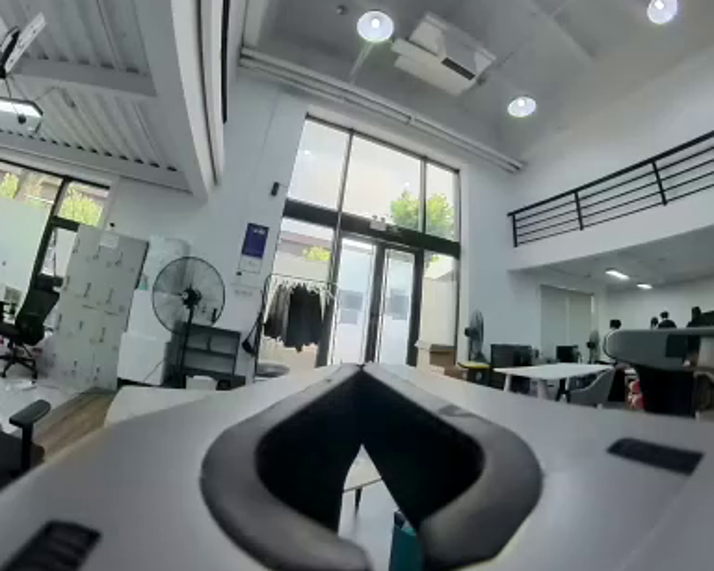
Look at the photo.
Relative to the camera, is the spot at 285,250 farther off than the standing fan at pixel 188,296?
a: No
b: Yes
b
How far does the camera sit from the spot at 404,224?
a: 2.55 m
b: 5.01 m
b
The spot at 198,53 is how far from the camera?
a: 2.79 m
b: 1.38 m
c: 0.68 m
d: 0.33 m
b
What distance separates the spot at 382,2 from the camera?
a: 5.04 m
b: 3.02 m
b
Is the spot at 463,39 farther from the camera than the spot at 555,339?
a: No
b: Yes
a
